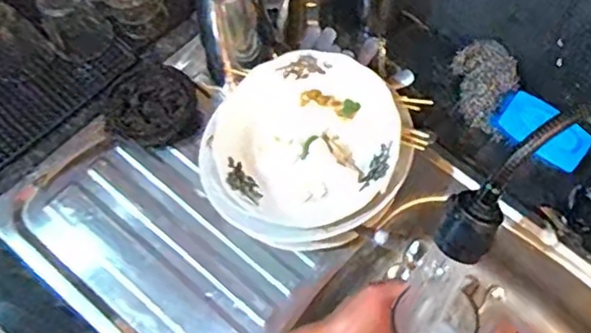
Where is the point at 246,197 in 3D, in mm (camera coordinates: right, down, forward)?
(-46, 29, 616)

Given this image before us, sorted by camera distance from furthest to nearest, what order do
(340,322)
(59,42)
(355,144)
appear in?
(59,42)
(355,144)
(340,322)

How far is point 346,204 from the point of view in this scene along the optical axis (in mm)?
600

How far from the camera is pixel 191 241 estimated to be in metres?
0.728

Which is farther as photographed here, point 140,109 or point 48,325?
point 140,109

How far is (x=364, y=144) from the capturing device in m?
0.621

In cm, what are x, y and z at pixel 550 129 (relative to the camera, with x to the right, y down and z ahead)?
(19.4, -2.8, 44.7)

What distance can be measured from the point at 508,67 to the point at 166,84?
42.0cm

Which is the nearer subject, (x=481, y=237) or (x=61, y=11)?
(x=481, y=237)

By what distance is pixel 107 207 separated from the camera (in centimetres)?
74.1

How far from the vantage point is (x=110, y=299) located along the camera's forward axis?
2.315 ft

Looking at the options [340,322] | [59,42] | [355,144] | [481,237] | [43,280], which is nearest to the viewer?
[481,237]

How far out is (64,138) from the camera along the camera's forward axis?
77.2 centimetres

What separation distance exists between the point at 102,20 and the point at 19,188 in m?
0.228

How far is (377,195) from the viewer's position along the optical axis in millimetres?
595

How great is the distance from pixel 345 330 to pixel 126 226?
30.0cm

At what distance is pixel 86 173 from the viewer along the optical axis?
2.439 feet

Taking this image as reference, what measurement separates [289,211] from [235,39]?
225mm

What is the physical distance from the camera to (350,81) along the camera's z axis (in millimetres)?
645

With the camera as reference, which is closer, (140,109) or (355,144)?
(355,144)

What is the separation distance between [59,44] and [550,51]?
0.597 metres

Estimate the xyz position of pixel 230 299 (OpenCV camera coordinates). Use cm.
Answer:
(-6.8, 14.4, 69.5)

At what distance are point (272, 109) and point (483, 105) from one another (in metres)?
0.269
